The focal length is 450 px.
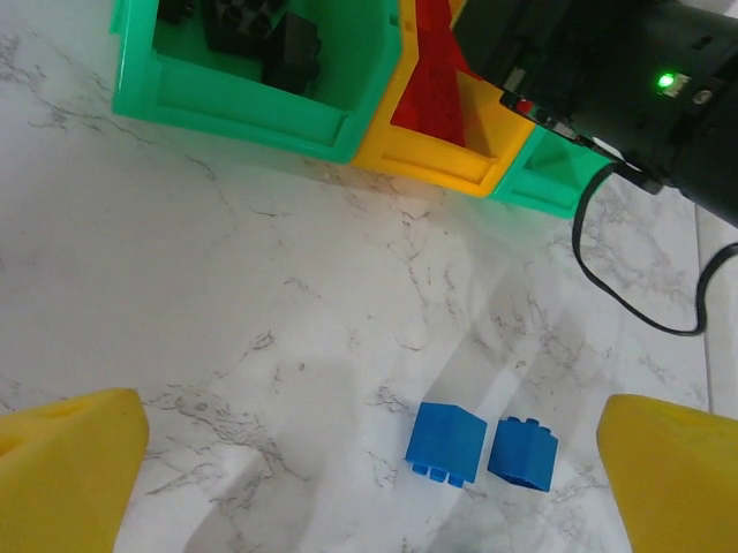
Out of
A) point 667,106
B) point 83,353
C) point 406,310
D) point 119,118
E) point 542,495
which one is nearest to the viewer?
point 667,106

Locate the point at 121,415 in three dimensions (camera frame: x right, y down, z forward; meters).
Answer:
(-0.048, 0.027, 0.087)

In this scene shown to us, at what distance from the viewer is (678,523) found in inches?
2.84

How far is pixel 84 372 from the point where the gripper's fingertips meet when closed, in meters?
0.155

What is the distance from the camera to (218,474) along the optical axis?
216 millimetres

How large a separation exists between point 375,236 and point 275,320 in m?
0.092

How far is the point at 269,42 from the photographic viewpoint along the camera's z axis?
25.1 cm

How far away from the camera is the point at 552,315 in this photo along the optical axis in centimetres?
41.1

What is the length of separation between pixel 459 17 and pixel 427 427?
231mm

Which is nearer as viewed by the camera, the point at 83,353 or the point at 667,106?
the point at 667,106

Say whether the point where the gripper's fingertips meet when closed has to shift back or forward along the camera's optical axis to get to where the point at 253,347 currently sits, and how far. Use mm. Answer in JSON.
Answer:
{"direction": "forward", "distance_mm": 142}

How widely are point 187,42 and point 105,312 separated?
14.9cm

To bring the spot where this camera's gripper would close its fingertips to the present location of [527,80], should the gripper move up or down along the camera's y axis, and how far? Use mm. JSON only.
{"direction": "up", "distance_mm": 109}

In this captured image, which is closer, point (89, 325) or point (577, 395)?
point (89, 325)

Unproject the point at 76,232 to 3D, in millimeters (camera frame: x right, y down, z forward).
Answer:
(-128, -19, 197)

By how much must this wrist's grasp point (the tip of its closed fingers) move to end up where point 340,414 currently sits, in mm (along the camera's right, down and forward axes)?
(-16, 51, 166)

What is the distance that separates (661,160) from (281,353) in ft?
0.638

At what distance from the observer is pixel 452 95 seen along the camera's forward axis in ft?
1.090

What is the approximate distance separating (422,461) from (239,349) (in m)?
0.130

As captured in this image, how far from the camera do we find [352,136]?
245mm

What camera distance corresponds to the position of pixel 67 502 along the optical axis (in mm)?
73

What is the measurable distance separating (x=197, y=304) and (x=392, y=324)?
0.411 feet

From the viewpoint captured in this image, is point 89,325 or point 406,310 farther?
point 406,310

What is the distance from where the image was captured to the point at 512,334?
37.0cm

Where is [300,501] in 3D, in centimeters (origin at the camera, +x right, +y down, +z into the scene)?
(-3.6, 12.1, 23.8)

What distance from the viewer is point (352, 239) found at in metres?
0.288

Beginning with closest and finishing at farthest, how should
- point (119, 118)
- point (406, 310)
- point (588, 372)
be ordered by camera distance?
point (119, 118) < point (406, 310) < point (588, 372)
